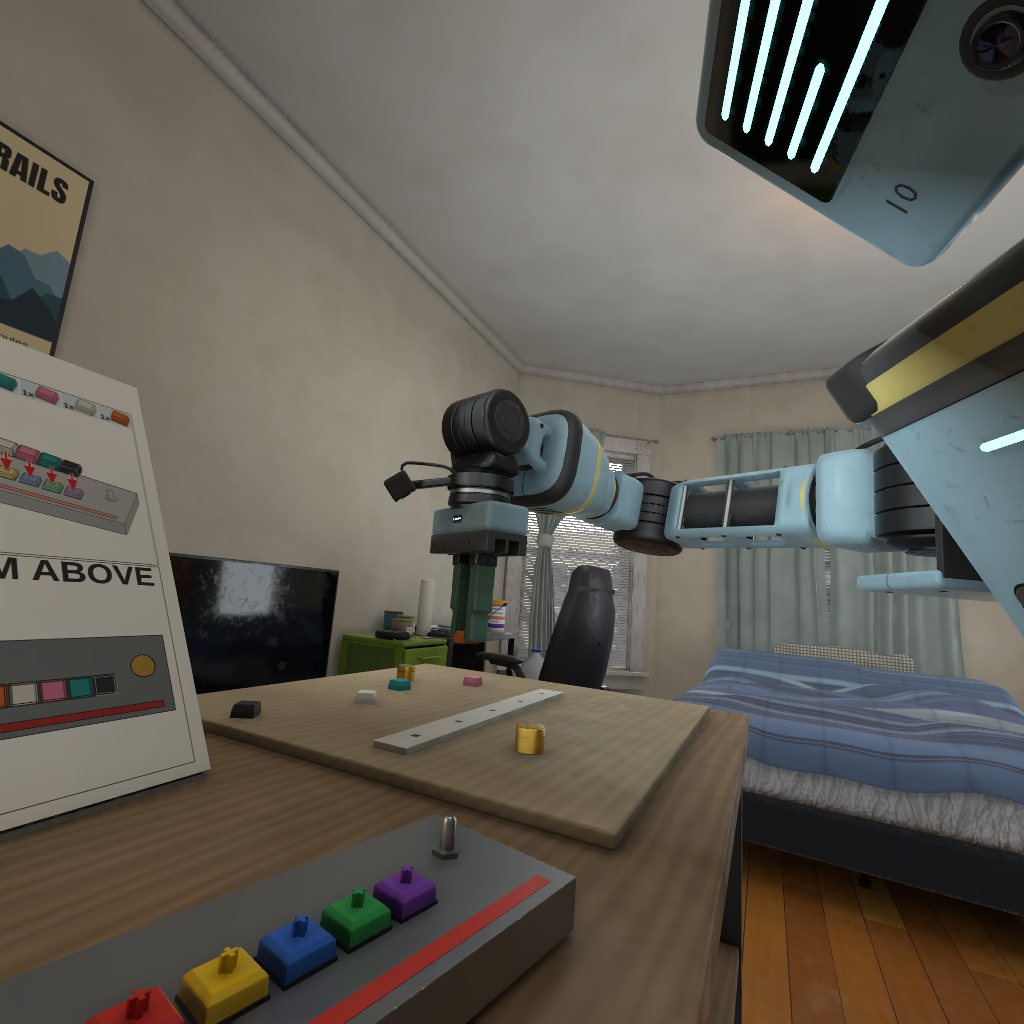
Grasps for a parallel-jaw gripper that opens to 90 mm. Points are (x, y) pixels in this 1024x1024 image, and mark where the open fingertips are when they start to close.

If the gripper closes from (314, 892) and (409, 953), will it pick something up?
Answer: Yes

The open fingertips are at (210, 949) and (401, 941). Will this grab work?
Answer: No

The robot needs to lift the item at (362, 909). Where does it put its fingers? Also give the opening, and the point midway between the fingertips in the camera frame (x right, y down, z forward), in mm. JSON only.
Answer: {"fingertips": [[263, 923], [336, 984]], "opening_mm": 37, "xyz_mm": [-58, 119, 140]}

